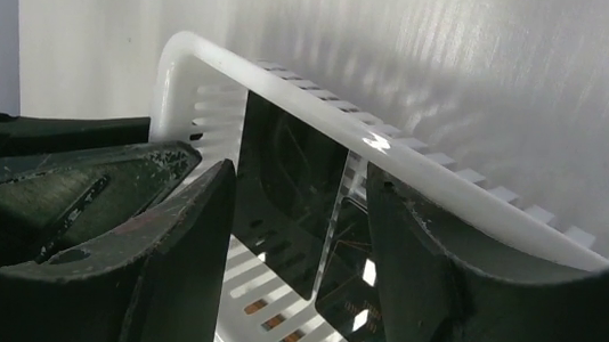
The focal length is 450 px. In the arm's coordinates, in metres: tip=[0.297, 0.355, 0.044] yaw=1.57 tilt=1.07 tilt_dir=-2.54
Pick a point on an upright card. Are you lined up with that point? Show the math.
Upright card: at (290, 198)
Where the gripper would land if lowered vertically: (342, 162)
Offset right in the picture ≈ -0.030 m
Offset up in the picture ≈ -0.019 m
Picture right, in the arm's axes = (cos(yaw), sin(yaw)) = (cos(1.57), sin(1.57)) = (0.001, 1.000)
Picture up, in the arm's axes = (-sin(yaw), cos(yaw)) = (-1.000, 0.001)
Move = offset right × picture right + offset up × picture up = -0.030 × (0.001, 1.000) + (-0.019) × (-1.000, 0.001) = (0.019, -0.030) m
New position = tip + move = (0.297, 0.355) + (0.019, -0.030) = (0.316, 0.325) m
Length of the move = √(0.019² + (-0.030)²) = 0.036 m
Lined up (within 0.02 m)? 0.036 ≥ 0.02, so no
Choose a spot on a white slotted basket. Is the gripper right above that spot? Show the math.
White slotted basket: at (404, 155)
Where the gripper would land if lowered vertically: (342, 162)
Offset right in the picture ≈ 0.045 m
Offset up in the picture ≈ 0.012 m
Picture right, in the arm's axes = (cos(yaw), sin(yaw)) = (cos(1.57), sin(1.57)) = (0.001, 1.000)
Picture up, in the arm's axes = (-sin(yaw), cos(yaw)) = (-1.000, 0.001)
Move = offset right × picture right + offset up × picture up = 0.045 × (0.001, 1.000) + 0.012 × (-1.000, 0.001) = (-0.012, 0.045) m
New position = tip + move = (0.297, 0.355) + (-0.012, 0.045) = (0.285, 0.400) m
Length of the move = √((-0.012)² + 0.045²) = 0.047 m
Lined up (within 0.02 m)? 0.047 ≥ 0.02, so no
